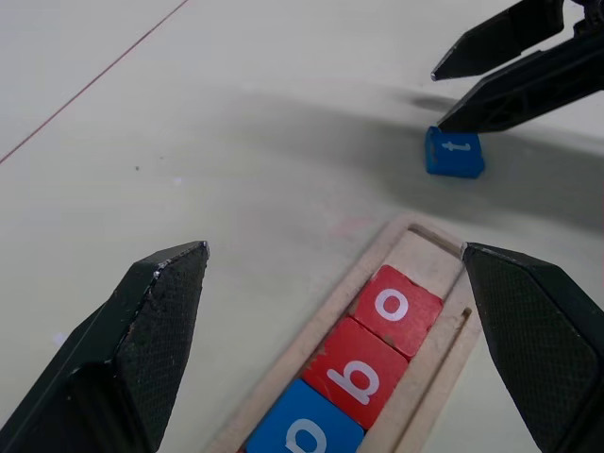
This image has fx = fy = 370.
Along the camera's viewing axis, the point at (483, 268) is 9.2cm out.
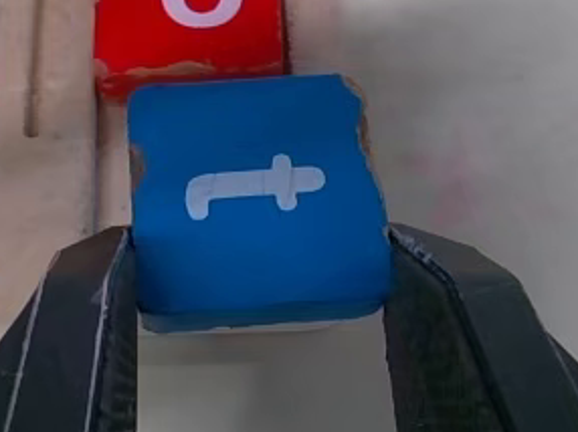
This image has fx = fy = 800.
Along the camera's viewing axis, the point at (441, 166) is 13.7cm out.
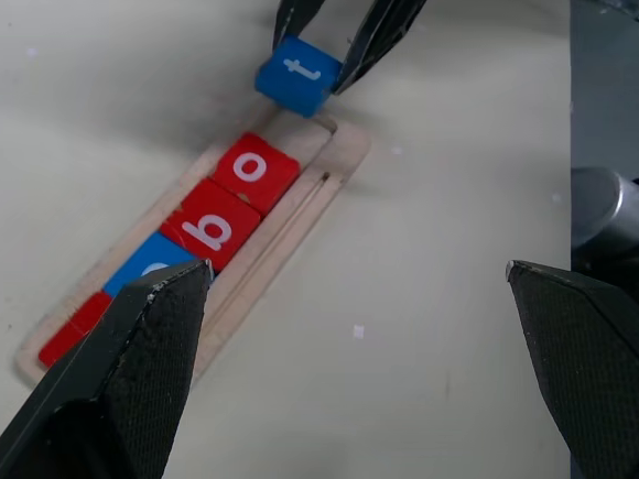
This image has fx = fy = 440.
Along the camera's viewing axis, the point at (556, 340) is 8.2cm out.
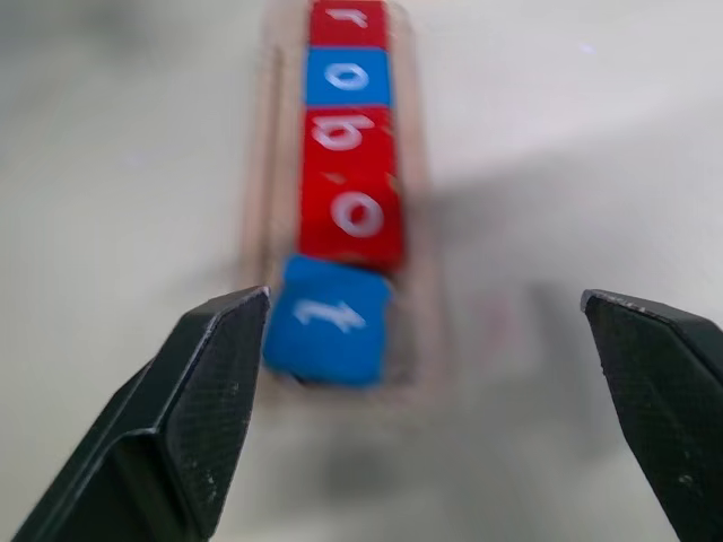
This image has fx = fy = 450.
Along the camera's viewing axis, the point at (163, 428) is 5.7cm out.
